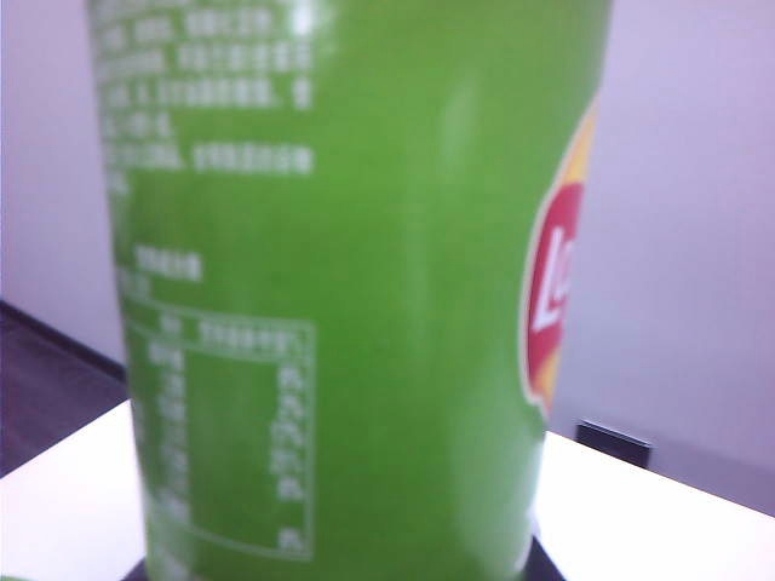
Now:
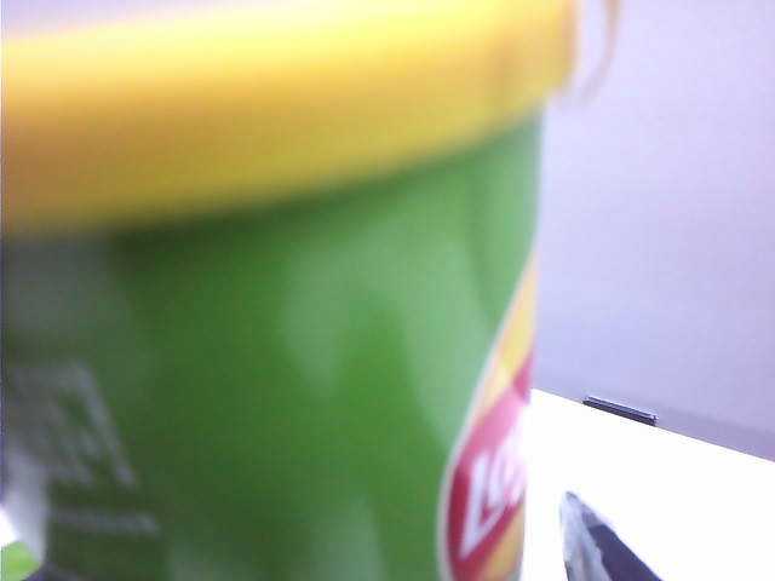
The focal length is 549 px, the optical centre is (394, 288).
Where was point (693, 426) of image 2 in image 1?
[693, 461]
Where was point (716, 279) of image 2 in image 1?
[727, 310]
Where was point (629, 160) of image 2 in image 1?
[643, 182]
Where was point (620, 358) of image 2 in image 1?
[622, 386]
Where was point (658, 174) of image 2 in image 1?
[673, 199]
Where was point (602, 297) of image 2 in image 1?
[607, 321]
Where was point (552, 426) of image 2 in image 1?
[556, 470]
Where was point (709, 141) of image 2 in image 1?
[729, 167]
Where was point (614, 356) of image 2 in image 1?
[616, 383]
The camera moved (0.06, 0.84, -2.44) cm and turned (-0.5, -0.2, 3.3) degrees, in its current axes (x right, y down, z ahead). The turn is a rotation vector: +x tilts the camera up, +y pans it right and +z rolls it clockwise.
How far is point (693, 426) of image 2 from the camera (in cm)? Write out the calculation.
Match in image 1: (693, 461)
Lens distortion: small
Without the rotation = (693, 461) rotated by (0.5, 0.2, -3.3) degrees = (704, 439)
Shift in y = 439 - 426 = 13 px
Pixels from centre = 439 - 288 = 151 px
Depth = (focal length * move down - pixels from centre * move ahead) / shift = (549 * 0.84 - 151 * (-2.44)) / 13 = (461.16 - (-368.44)) / 13 = 829.6 / 13 = 63.8 cm
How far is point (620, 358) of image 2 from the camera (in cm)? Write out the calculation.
Match in image 1: (622, 386)
Lens distortion: small
Without the rotation = (622, 386) rotated by (0.5, 0.2, -3.3) degrees = (629, 368)
Shift in y = 368 - 358 = 10 px
Pixels from centre = 368 - 288 = 80 px
Depth = (focal length * move down - pixels from centre * move ahead) / shift = (549 * 0.84 - 80 * (-2.44)) / 10 = (461.16 - (-195.2)) / 10 = 656.36 / 10 = 65.6 cm
